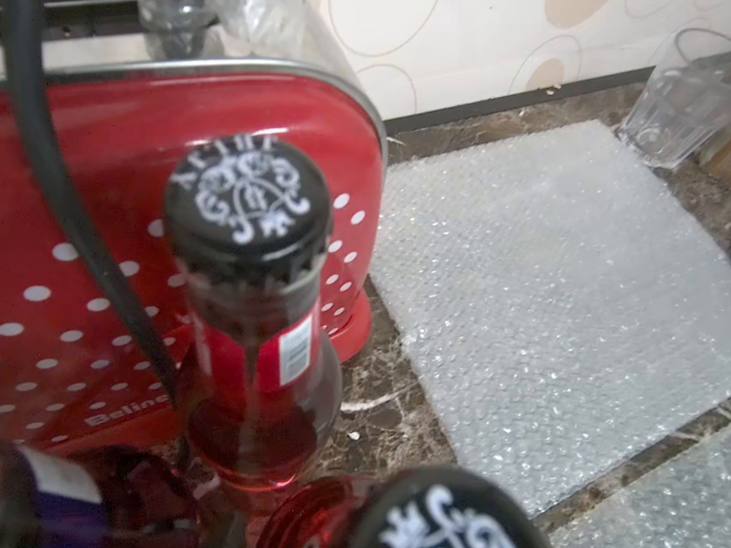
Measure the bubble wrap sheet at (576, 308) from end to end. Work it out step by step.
True size ≈ 25.6 cm
Edge pixels: (480, 146), (655, 440)
Size in the image = sqrt((655 - 480)^2 + (440 - 146)^2) = 342 px
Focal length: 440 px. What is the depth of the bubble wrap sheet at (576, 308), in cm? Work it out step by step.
Distance = focal length * true size / size in the image = 440 * 25.6 / 342 = 32.9 cm
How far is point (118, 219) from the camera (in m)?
0.12
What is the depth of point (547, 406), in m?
0.29
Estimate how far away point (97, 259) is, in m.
0.11
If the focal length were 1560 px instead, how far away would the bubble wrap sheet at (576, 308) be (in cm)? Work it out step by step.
Distance = focal length * true size / size in the image = 1560 * 25.6 / 342 = 116.8 cm
